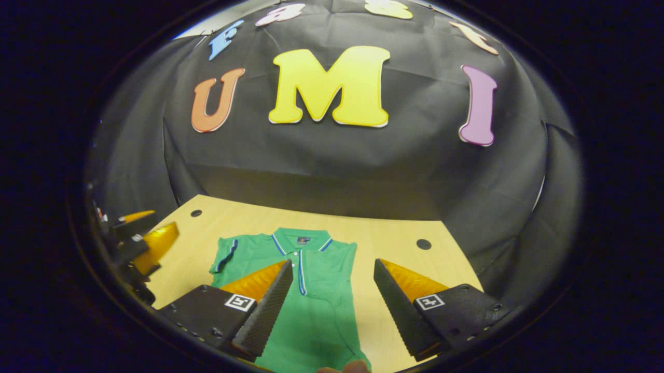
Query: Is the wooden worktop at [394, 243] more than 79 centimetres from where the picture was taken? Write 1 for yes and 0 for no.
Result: 0
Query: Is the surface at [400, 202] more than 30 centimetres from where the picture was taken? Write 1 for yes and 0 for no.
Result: 1
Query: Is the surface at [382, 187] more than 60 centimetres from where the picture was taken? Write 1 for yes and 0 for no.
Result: 0
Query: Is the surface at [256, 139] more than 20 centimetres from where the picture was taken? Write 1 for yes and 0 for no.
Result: 1
